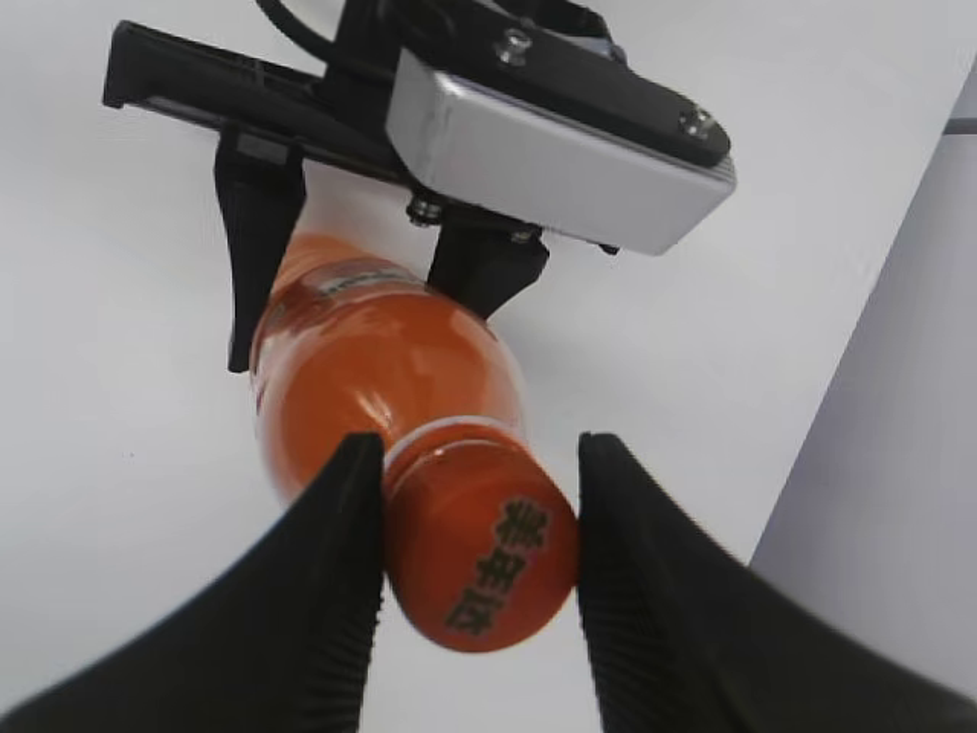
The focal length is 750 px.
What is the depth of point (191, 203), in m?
0.299
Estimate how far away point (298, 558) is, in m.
0.083
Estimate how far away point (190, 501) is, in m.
0.317
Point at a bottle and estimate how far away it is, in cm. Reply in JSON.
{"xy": [361, 350], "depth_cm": 14.4}
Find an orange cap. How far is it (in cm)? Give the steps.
Pixel: (480, 527)
Endpoints: (481, 440), (481, 651)
Apparent size = 651 - 440 = 211 px
Physical size ≈ 2.9 cm
Depth = focal length × physical size / apparent size = 750 × 2.9 / 211 = 10.3 cm
